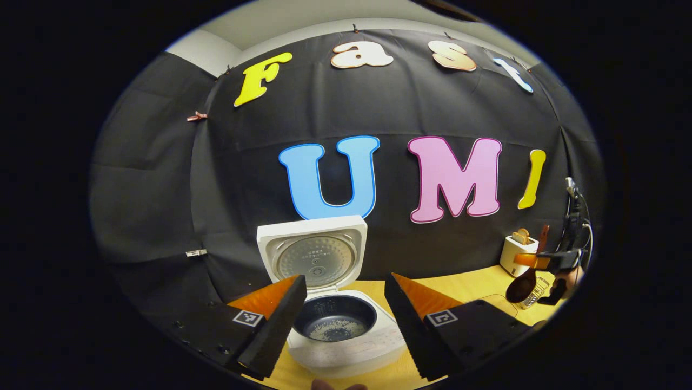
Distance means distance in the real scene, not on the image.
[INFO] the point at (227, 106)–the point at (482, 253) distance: 1365 millimetres
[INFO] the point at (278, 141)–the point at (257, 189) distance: 222 millimetres
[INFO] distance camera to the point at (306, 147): 531 millimetres
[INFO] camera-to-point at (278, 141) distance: 546 millimetres
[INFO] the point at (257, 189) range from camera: 605 millimetres
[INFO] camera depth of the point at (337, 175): 537 millimetres
